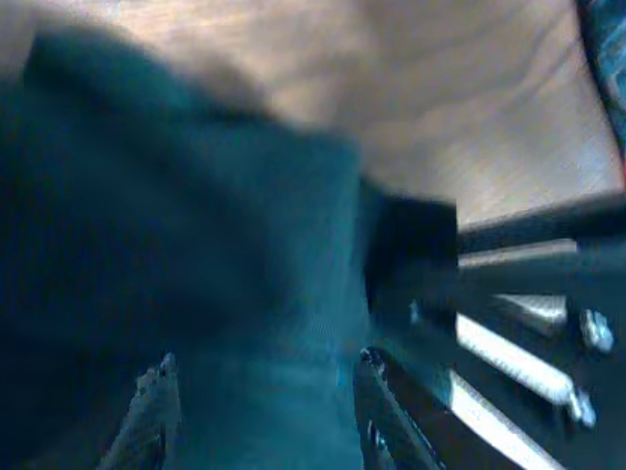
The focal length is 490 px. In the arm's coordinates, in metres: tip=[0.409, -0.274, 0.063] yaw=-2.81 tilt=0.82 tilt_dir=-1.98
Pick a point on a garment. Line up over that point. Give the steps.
Garment: pixel (116, 260)
Spot straight below the gripper: (139, 331)
Error right in the image ≈ -0.008 m
Error up in the image ≈ 0.021 m
Image right, in the arm's axes = (cos(yaw), sin(yaw)) = (cos(-2.81), sin(-2.81)) = (-0.946, -0.326)
Image up, in the arm's axes = (-sin(yaw), cos(yaw)) = (0.326, -0.946)
Move = error right × image right + error up × image up = -0.008 × (-0.946, -0.326) + 0.021 × (0.326, -0.946) = (0.014, -0.017) m
Goal = tip + move = (0.409, -0.274) + (0.014, -0.017) = (0.423, -0.291) m
Distance to move = √(0.014² + (-0.017)²) = 0.022 m
Lined up already (within 0.02 m)? 0.022 ≥ 0.02, so no
